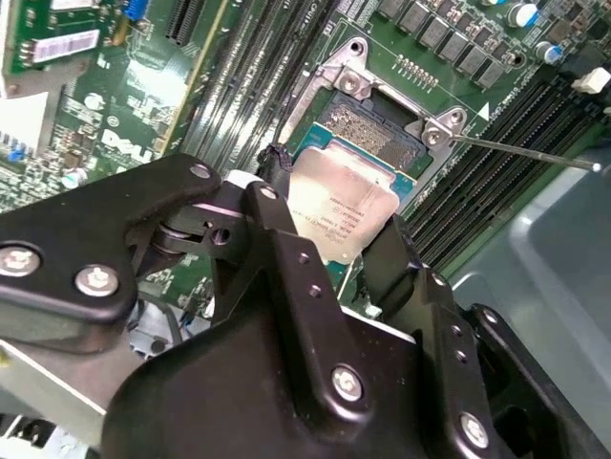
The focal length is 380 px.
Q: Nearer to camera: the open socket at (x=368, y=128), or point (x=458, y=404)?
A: Point (x=458, y=404).
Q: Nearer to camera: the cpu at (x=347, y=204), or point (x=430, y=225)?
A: The cpu at (x=347, y=204).
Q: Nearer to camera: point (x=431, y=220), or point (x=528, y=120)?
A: Point (x=528, y=120).
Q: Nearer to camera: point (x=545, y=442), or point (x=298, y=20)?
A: Point (x=545, y=442).
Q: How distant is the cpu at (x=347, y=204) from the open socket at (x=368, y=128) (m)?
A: 0.050 meters.
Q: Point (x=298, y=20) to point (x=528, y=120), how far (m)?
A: 0.114 meters.
